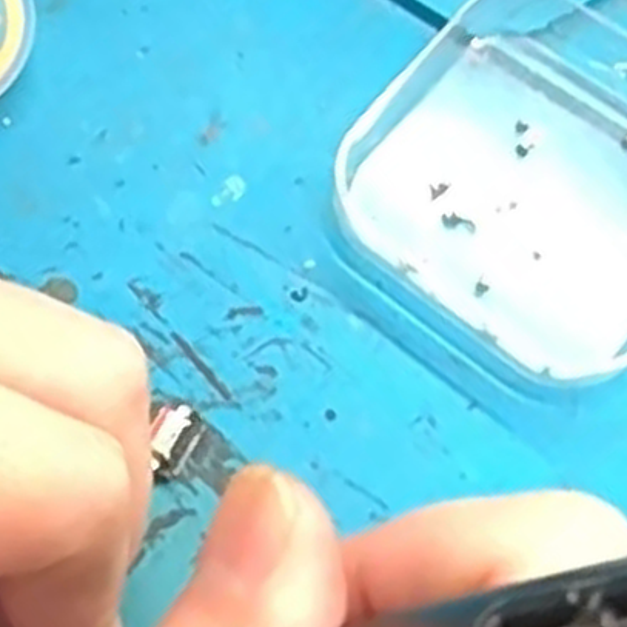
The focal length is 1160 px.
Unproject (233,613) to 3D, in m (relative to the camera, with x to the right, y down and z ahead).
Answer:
(-0.009, 0.032, 0.126)

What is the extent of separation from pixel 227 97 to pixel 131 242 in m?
0.037

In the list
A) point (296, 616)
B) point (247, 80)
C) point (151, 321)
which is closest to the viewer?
point (296, 616)

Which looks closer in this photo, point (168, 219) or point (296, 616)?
point (296, 616)

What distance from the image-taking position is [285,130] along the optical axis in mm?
227

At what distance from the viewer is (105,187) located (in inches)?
8.60

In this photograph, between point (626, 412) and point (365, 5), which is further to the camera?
point (365, 5)

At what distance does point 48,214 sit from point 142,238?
0.019 m

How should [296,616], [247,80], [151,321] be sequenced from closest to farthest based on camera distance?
1. [296,616]
2. [151,321]
3. [247,80]

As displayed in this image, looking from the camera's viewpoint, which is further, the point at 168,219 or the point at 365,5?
the point at 365,5

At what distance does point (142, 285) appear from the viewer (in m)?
0.212

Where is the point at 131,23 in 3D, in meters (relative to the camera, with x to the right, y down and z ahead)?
(-0.037, -0.059, 0.232)

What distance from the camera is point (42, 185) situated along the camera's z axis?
21.7cm

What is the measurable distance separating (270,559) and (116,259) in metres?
0.097

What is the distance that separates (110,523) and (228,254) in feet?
0.249

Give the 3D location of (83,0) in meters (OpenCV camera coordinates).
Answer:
(-0.047, -0.065, 0.233)

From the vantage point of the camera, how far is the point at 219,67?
0.230 meters

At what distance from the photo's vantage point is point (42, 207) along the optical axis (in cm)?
21.6

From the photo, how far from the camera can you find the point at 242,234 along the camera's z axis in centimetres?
21.7

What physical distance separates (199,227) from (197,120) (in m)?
0.023

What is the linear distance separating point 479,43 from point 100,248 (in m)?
0.085

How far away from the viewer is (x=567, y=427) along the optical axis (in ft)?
0.689

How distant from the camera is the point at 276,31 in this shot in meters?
0.236
